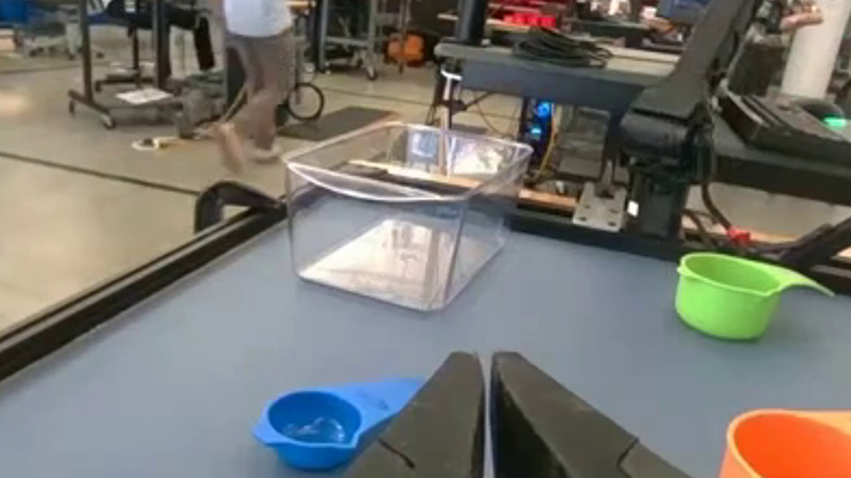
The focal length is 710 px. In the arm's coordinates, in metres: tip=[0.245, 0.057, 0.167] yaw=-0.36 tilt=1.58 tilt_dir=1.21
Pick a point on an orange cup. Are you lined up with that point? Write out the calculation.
Orange cup: pixel (819, 468)
Spot straight below the gripper: below the picture
Error right in the picture ≈ 0.197 m
Error up in the picture ≈ 0.187 m
Picture right, in the arm's axes = (cos(yaw), sin(yaw)) = (cos(-0.36), sin(-0.36)) = (0.936, -0.352)
Picture up, in the arm's axes = (-sin(yaw), cos(yaw)) = (0.352, 0.936)
Move = error right · picture right + error up · picture up = 0.197 · (0.936, -0.352) + 0.187 · (0.352, 0.936) = (0.250, 0.106) m
Goal = tip + move = (0.245, 0.057) + (0.250, 0.106) = (0.495, 0.163) m
Distance to move = √(0.250² + 0.106²) = 0.272 m
Lined up (within 0.02 m)? 0.272 ≥ 0.02, so no
